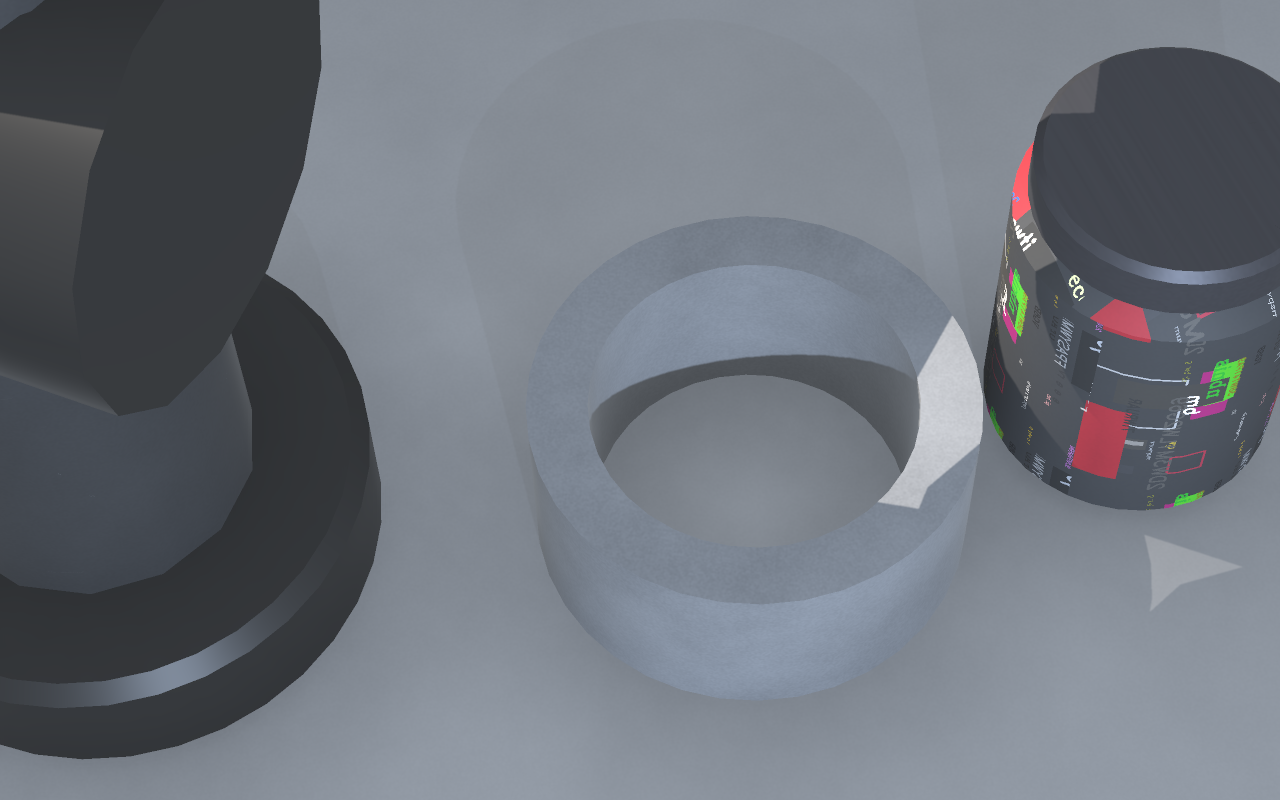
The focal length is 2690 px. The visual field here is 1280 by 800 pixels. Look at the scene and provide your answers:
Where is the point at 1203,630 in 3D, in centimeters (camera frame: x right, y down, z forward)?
(13.3, 5.4, 63.4)

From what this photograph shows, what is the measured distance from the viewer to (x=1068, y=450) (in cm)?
63.2

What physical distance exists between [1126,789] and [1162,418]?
3.34 inches

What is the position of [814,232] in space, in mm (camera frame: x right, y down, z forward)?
(41, -40, 639)

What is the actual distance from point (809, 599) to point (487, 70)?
209mm

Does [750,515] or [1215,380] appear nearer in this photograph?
[1215,380]

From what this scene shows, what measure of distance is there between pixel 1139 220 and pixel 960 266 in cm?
11.8

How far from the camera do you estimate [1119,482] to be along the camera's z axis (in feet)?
2.083

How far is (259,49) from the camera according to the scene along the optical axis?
50.7 centimetres

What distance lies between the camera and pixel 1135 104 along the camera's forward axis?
1.944 feet

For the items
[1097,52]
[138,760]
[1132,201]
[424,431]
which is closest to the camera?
[1132,201]

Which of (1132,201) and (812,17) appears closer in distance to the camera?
(1132,201)

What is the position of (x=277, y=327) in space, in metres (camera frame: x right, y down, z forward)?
(-0.087, -0.017, 0.643)

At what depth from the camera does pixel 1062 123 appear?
0.590 metres

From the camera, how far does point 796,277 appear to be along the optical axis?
0.636 m

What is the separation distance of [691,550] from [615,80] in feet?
0.587

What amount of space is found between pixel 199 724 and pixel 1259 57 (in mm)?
334

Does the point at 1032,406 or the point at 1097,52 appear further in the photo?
the point at 1097,52

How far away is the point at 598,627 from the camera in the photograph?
62.8 cm

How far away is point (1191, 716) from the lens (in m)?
0.623

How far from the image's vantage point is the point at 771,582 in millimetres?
589

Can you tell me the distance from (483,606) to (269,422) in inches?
2.65

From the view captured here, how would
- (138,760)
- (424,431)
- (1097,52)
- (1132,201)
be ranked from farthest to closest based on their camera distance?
(1097,52)
(424,431)
(138,760)
(1132,201)
